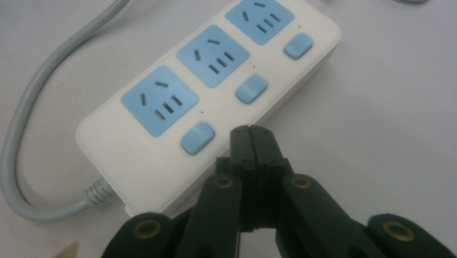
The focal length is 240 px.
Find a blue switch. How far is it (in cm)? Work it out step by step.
Position in the image: (197, 138)
Endpoints: (185, 150), (209, 125)
Size in the image = sqrt((209 - 185)^2 + (150 - 125)^2) = 35 px
True size ≈ 1.9 cm
Distance from the camera = focal length * true size / size in the image = 240 * 1.9 / 35 = 13.0 cm
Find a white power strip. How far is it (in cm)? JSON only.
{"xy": [210, 108], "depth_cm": 13.3}
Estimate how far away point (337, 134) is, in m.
0.16
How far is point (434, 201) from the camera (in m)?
0.15
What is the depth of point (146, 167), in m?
0.12
